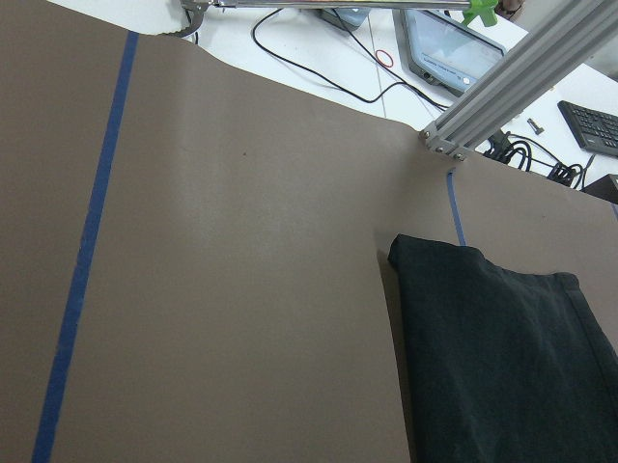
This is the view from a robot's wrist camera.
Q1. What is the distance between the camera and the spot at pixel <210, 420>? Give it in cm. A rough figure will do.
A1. ~32 centimeters.

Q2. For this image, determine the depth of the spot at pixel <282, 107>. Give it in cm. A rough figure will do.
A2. ~50 centimeters.

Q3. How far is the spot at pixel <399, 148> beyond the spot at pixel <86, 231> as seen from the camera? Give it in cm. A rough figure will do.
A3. ~23 centimeters.

